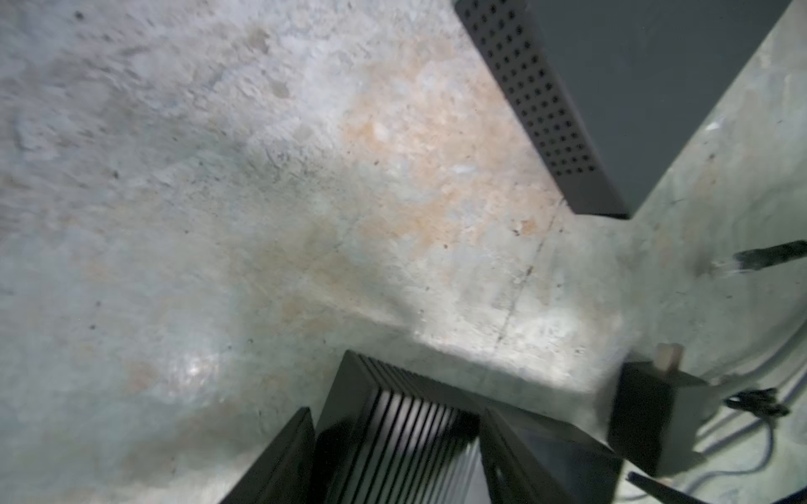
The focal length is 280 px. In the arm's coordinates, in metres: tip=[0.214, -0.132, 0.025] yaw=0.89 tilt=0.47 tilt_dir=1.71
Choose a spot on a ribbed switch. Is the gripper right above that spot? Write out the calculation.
Ribbed switch: at (406, 436)
Spot straight below the gripper: (395, 422)
Gap right in the picture ≈ 0.002 m
Gap up in the picture ≈ 0.001 m
Picture right, in the arm's axes = (cos(yaw), sin(yaw)) = (cos(0.89), sin(0.89)) = (0.629, 0.777)
Picture up, in the arm's axes = (-sin(yaw), cos(yaw)) = (-0.777, 0.629)
Move = gap right × picture right + gap up × picture up = 0.002 × (0.629, 0.777) + 0.001 × (-0.777, 0.629) = (0.000, 0.002) m
New position = tip + move = (0.214, -0.132) + (0.000, 0.002) = (0.214, -0.130) m
Distance to move = √(0.000² + 0.002²) = 0.002 m
Lined up (within 0.02 m)? 0.002 < 0.02, so yes
